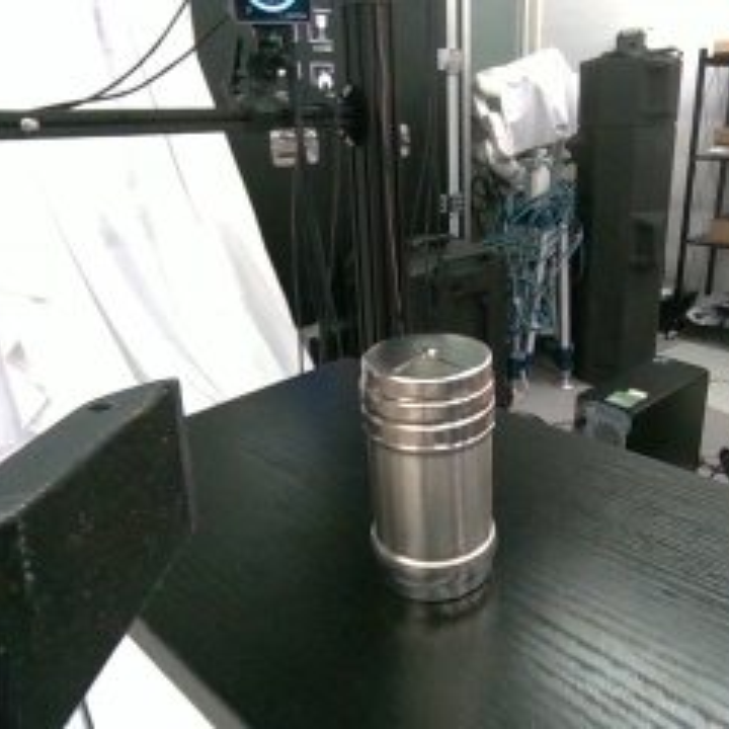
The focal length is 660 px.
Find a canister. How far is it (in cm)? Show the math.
Position in the image: (429, 463)
Opposite edges: (427, 335), (432, 602)
Size in pixels = √((432 − 427)² + (602 − 335)²) = 267 px
True size ≈ 8.6 cm
Depth = focal length × true size / size in pixels = 660 × 8.6 / 267 = 21.3 cm
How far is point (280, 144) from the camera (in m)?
1.943
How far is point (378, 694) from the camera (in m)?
0.180
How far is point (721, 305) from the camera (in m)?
2.973
